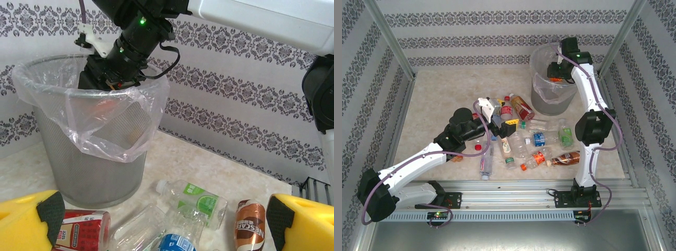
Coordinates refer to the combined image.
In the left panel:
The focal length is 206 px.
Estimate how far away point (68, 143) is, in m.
0.343
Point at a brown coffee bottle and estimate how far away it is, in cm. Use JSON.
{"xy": [249, 222], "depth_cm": 39.6}
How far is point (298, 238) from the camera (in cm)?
7.4
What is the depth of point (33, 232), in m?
0.074
